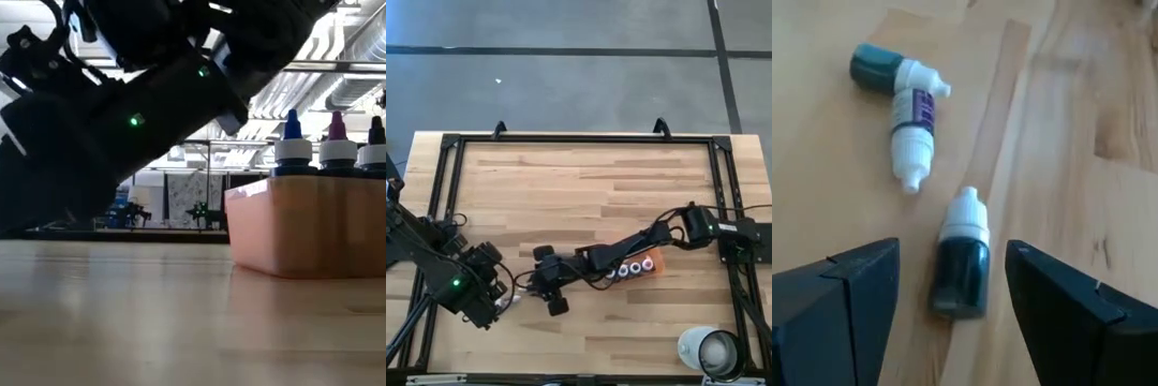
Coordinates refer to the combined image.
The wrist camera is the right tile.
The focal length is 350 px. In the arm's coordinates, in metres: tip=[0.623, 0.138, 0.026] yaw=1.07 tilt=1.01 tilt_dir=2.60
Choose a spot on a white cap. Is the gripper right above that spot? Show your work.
White cap: pixel (965, 220)
Spot straight below the gripper: (956, 258)
Error right in the picture ≈ 0.003 m
Error up in the picture ≈ 0.014 m
Picture right, in the arm's axes = (cos(yaw), sin(yaw)) = (cos(1.07), sin(1.07)) = (0.480, 0.877)
Picture up, in the arm's axes = (-sin(yaw), cos(yaw)) = (-0.877, 0.480)
Move = error right · picture right + error up · picture up = 0.003 · (0.480, 0.877) + 0.014 · (-0.877, 0.480) = (-0.011, 0.009) m
Target = tip + move = (0.623, 0.138) + (-0.011, 0.009) = (0.612, 0.147) m
Length of the move = √((-0.011)² + 0.009²) = 0.014 m
Lined up (within 0.02 m)? 0.014 < 0.02, so yes
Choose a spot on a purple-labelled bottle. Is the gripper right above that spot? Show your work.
Purple-labelled bottle: pixel (917, 122)
Spot straight below the gripper: (956, 258)
Error right in the picture ≈ -0.014 m
Error up in the picture ≈ 0.056 m
Picture right, in the arm's axes = (cos(yaw), sin(yaw)) = (cos(1.07), sin(1.07)) = (0.480, 0.877)
Picture up, in the arm's axes = (-sin(yaw), cos(yaw)) = (-0.877, 0.480)
Move = error right · picture right + error up · picture up = -0.014 · (0.480, 0.877) + 0.056 · (-0.877, 0.480) = (-0.056, 0.015) m
Target = tip + move = (0.623, 0.138) + (-0.056, 0.015) = (0.567, 0.153) m
Length of the move = √((-0.056)² + 0.015²) = 0.058 m
Lined up (within 0.02 m)? 0.058 ≥ 0.02, so no
